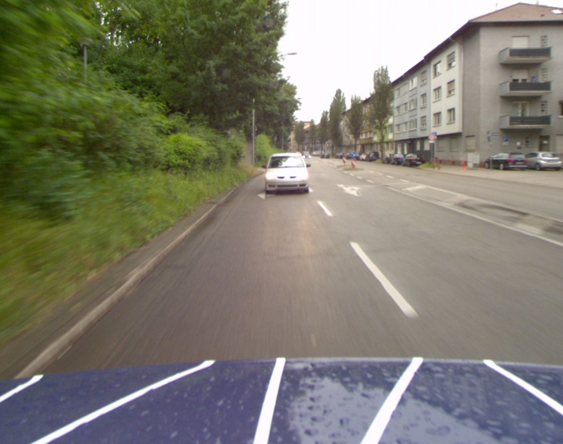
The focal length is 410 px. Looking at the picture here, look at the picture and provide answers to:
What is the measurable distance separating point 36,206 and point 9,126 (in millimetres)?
1071

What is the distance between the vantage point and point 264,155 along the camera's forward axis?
3952cm

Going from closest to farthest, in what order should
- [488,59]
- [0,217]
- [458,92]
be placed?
[0,217], [488,59], [458,92]

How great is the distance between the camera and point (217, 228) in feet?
30.8

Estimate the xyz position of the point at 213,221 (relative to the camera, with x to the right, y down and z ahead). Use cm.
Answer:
(-169, -7, 1024)

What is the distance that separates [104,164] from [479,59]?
37.3m

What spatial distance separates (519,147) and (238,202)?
3207 centimetres

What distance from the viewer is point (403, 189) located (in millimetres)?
17669

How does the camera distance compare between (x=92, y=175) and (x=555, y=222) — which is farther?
(x=555, y=222)

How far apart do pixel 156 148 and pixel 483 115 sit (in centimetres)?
3313

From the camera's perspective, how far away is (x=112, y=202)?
24.3 feet

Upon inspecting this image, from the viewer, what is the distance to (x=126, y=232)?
660cm

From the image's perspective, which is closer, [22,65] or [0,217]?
[22,65]

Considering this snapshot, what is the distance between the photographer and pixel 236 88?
19920mm

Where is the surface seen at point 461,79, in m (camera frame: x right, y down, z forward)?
(18.01, -14.23, 38.62)

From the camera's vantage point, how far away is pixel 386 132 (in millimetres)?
73307

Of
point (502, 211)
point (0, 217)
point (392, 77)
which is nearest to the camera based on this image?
point (0, 217)

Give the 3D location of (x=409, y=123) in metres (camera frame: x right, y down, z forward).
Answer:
(18.89, -14.52, 58.07)

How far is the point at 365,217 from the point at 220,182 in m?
6.88

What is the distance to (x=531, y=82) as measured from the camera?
34645 mm

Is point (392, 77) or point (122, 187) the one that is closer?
point (122, 187)

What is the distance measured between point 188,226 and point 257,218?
6.73ft

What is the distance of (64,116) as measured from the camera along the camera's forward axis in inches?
210
